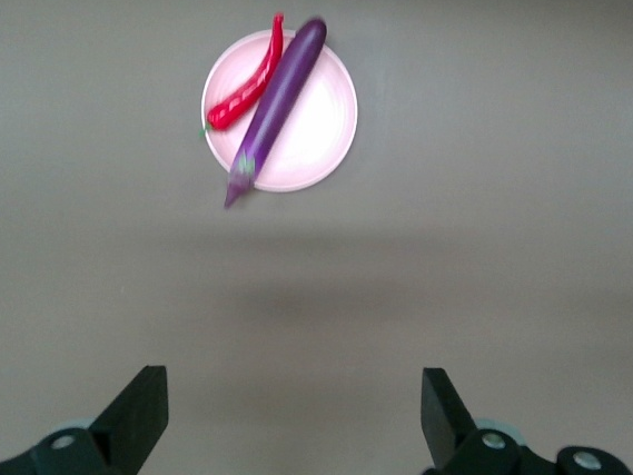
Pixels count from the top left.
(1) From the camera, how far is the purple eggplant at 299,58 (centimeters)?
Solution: Estimated at 51.9 centimeters.
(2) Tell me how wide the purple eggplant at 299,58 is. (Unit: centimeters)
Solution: roughly 3.6 centimeters
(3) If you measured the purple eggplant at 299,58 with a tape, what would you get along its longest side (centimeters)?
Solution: close to 26.4 centimeters
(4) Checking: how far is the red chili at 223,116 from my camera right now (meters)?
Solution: It's about 0.543 meters away.
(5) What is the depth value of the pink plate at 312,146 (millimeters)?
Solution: Looks like 569 millimeters.
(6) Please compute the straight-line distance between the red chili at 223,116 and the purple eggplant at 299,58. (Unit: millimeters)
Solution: I get 120 millimeters.
